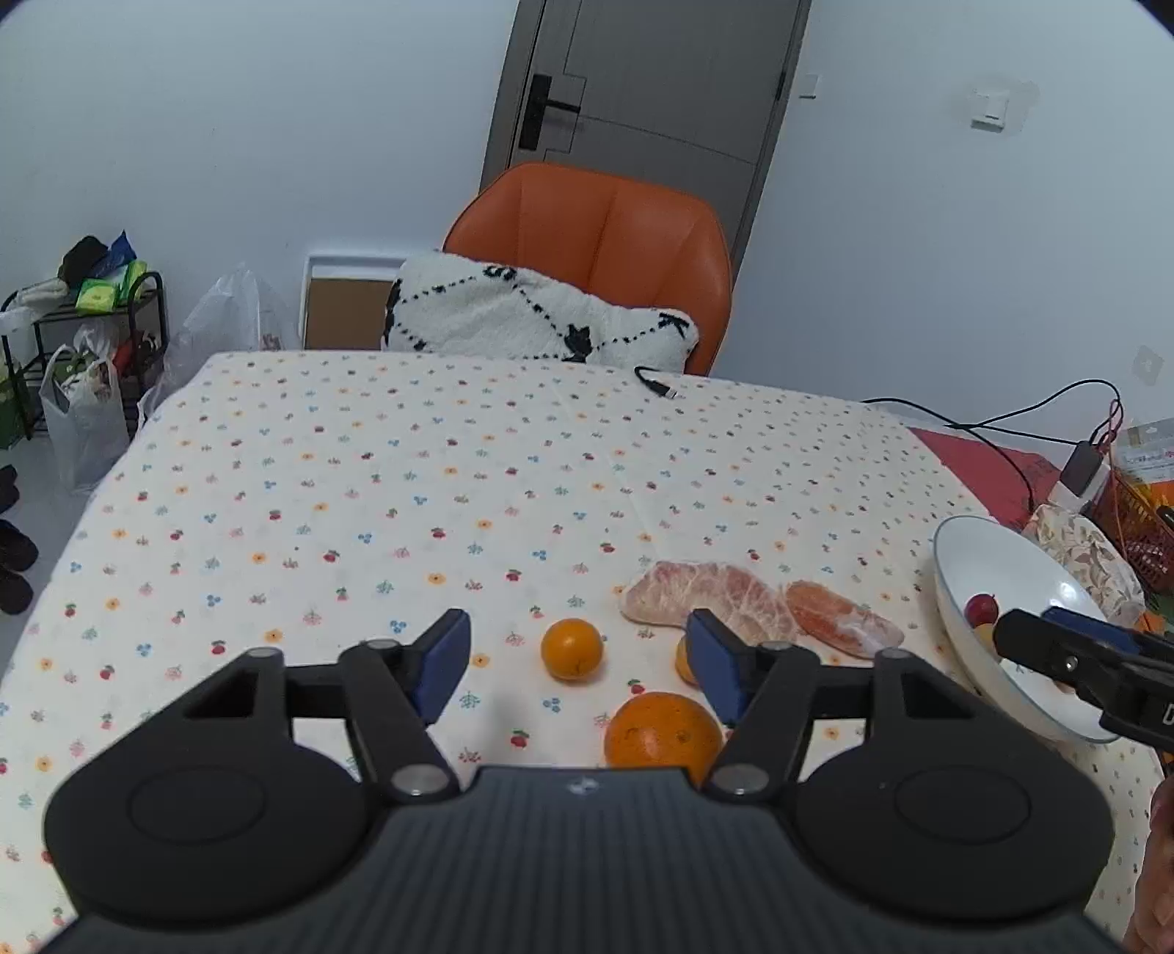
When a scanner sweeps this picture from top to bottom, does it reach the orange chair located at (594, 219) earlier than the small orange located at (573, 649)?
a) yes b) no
a
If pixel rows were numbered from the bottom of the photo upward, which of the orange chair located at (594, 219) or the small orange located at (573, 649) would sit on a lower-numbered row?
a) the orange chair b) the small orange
b
